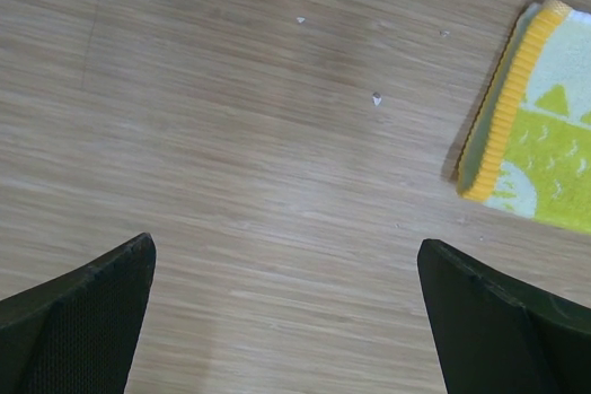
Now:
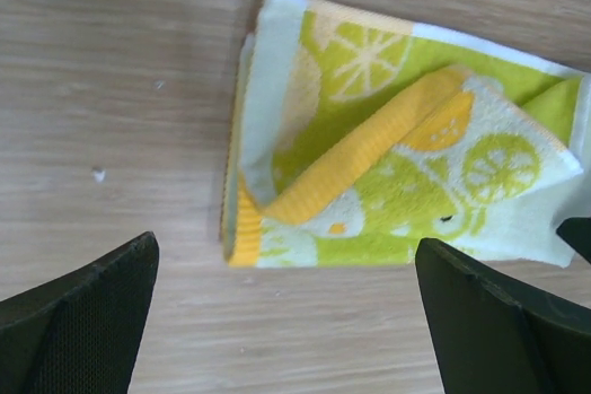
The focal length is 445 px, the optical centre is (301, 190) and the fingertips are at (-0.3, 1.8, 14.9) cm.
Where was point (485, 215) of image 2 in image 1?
out of view
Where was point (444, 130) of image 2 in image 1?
out of view
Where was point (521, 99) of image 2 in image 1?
out of view
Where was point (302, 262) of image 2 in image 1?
[522, 211]
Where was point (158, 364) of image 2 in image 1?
[365, 274]
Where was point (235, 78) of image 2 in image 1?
[506, 40]
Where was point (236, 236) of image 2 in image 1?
[478, 171]
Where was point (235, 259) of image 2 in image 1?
[471, 191]
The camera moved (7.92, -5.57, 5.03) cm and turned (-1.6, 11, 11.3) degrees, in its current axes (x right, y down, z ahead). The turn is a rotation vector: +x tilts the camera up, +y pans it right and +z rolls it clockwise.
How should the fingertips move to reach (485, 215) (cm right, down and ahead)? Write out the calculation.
Same point in image 1: out of view, so can't triangulate
Estimated depth: about 27.1 cm
Right of the camera = (x - centre x) * depth / focal length = (485 - 301) * 27.1 / 445 = 11.2 cm
Down from the camera = (y - centre y) * depth / focal length = (215 - 190) * 27.1 / 445 = 1.5 cm
From the fingertips = (right, down, depth) - fingertips = (11.2, 1.5, 27.1) - (-0.3, 1.8, 14.9) = (11.5, -0.3, 12.2) cm
Would the fingertips close on that exact spot? no
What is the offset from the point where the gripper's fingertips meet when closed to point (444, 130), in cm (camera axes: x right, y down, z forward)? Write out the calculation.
Same point in image 1: out of view, so can't triangulate
Estimated depth: about 21.4 cm
Right of the camera = (x - centre x) * depth / focal length = (444 - 301) * 21.4 / 445 = 6.9 cm
Down from the camera = (y - centre y) * depth / focal length = (130 - 190) * 21.4 / 445 = -2.9 cm
From the fingertips = (right, down, depth) - fingertips = (6.9, -2.9, 21.4) - (-0.3, 1.8, 14.9) = (7.2, -4.7, 6.5) cm
Would the fingertips close on that exact spot? no
